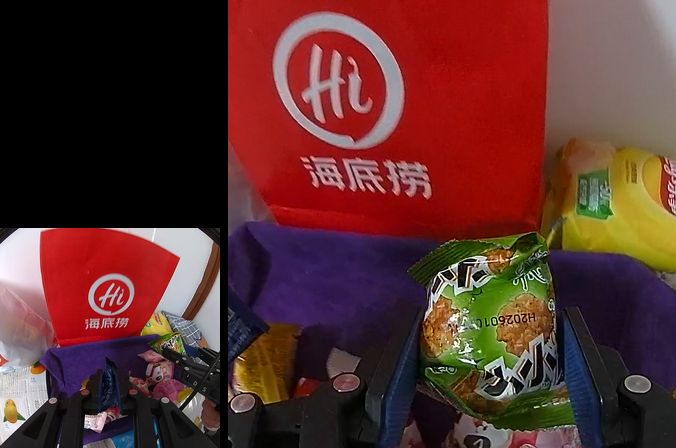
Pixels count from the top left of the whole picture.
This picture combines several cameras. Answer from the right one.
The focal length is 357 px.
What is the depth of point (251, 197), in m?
0.275
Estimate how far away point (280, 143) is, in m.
0.204
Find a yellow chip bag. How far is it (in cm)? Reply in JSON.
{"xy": [653, 208], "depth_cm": 25.1}
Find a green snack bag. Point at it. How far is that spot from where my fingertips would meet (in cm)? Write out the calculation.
Where the fingertips would meet: at (495, 323), depth: about 12.9 cm
Green snack bag: at (492, 329), depth: about 9.7 cm
Ahead = object depth - fingertip depth = 9.7 - 12.9 = -3.2 cm
Right of the fingertips: about -0.1 cm
Down from the fingertips: about -0.7 cm
Straight-line distance = sqrt(ahead^2 + right^2 + down^2) = sqrt((-3.2)^2 + (-0.1)^2 + (-0.7)^2) = 3.3 cm
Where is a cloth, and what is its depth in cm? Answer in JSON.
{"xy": [340, 265], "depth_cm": 26.4}
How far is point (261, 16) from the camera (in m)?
0.134
